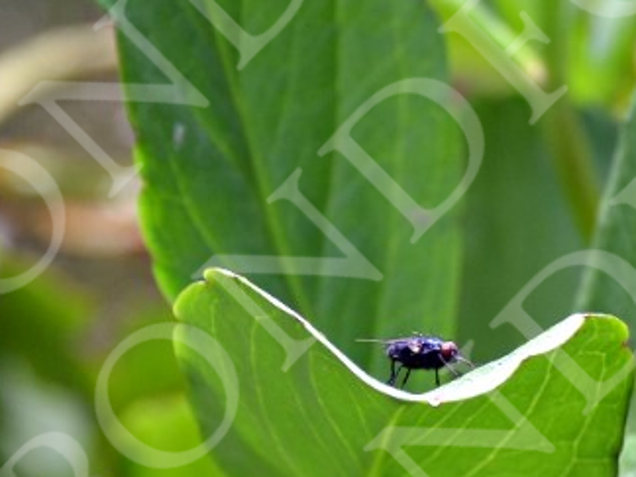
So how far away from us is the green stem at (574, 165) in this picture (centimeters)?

26.5

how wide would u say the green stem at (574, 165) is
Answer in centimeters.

0.4

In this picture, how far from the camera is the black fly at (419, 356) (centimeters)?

19.0

